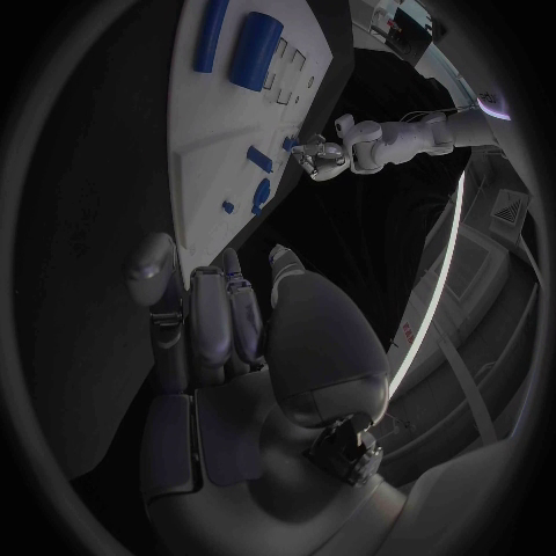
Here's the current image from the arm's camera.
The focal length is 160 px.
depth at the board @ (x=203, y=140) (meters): 0.12
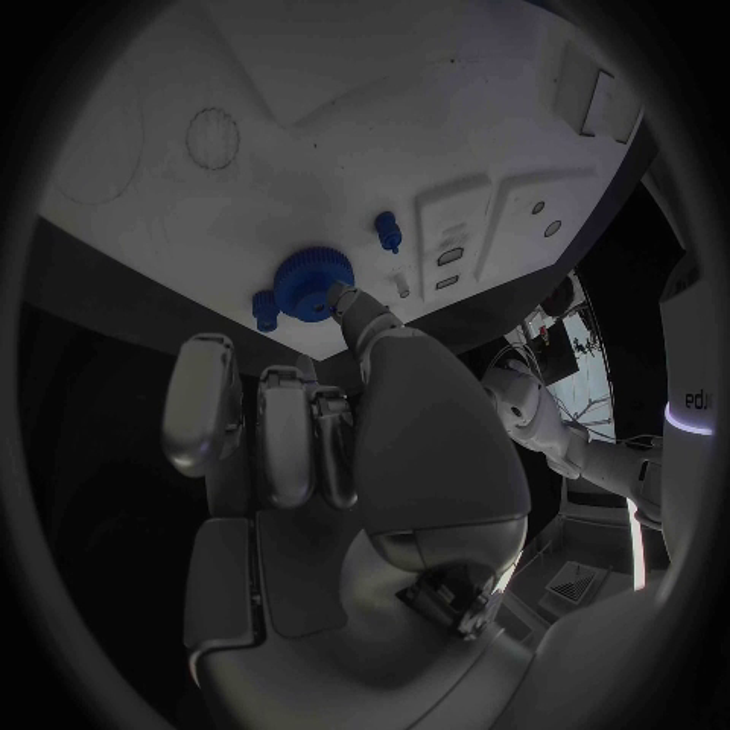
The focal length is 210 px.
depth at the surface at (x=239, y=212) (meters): 0.08
